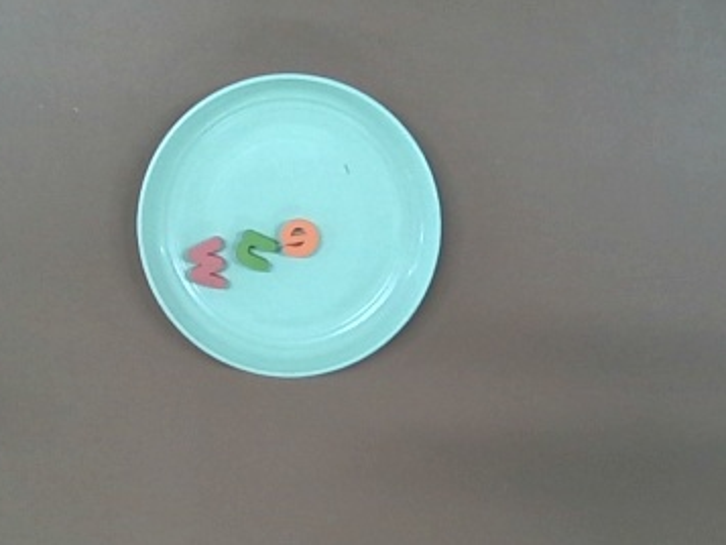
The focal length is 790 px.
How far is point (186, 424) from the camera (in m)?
0.574
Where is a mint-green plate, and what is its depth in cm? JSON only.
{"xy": [275, 149], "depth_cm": 52.3}
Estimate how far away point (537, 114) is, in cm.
52.0
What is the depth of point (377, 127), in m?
0.508
